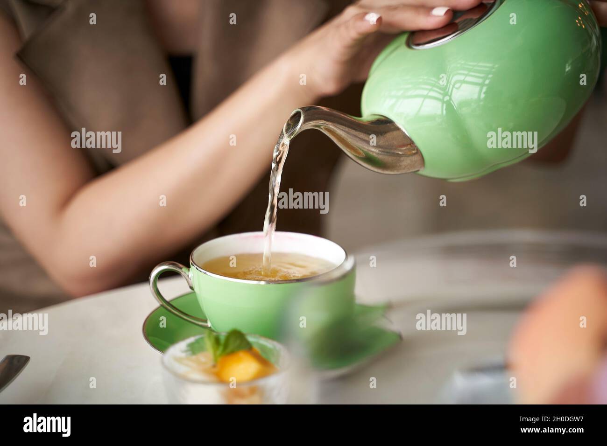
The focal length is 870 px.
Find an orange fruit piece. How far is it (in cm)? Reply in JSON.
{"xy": [243, 366], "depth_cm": 44.7}
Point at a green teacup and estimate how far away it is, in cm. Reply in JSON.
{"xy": [262, 296], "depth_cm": 49.5}
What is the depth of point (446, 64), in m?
0.532
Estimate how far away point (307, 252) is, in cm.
57.0
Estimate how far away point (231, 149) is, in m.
0.740
